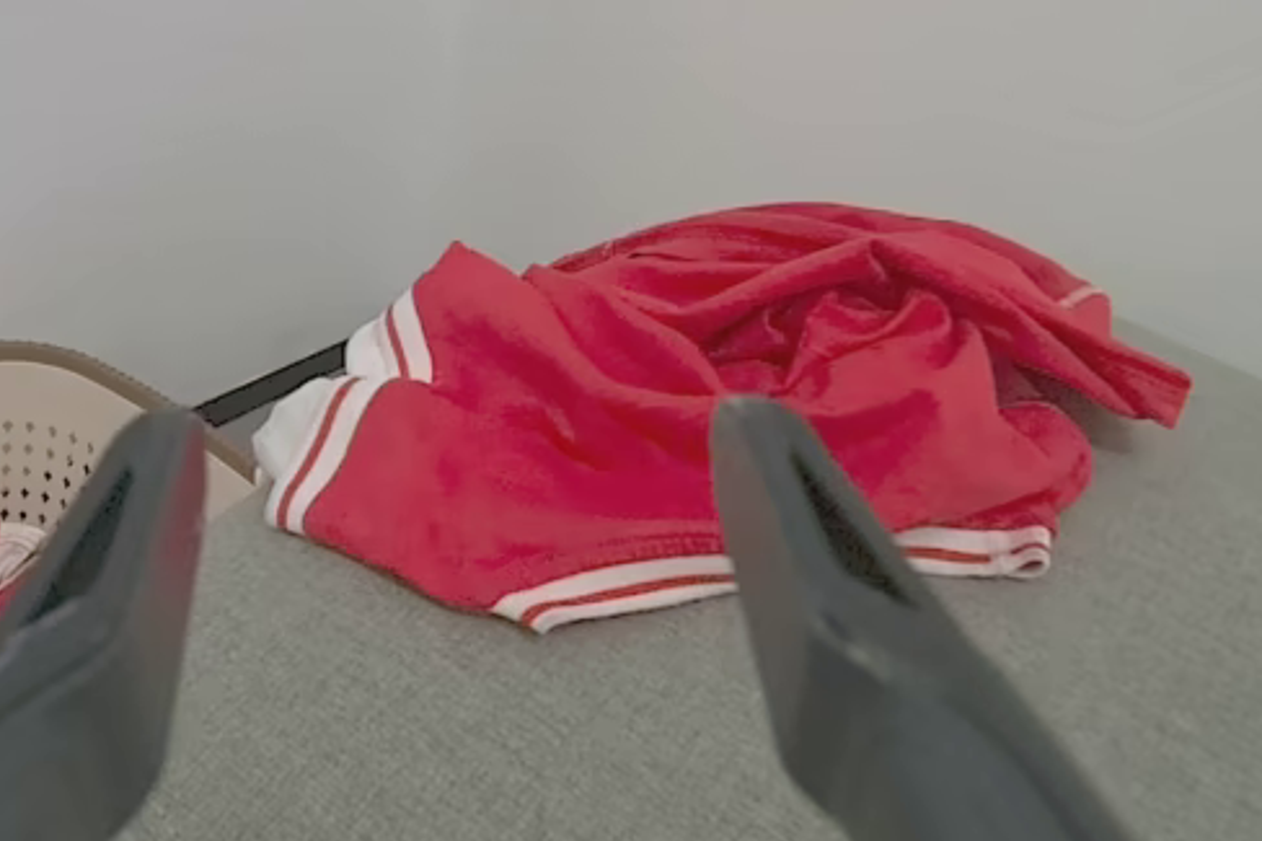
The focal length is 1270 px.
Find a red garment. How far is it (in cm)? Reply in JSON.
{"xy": [487, 461], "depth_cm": 38.4}
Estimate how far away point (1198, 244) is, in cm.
68.2
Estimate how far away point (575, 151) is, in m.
0.922
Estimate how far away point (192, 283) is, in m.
0.874
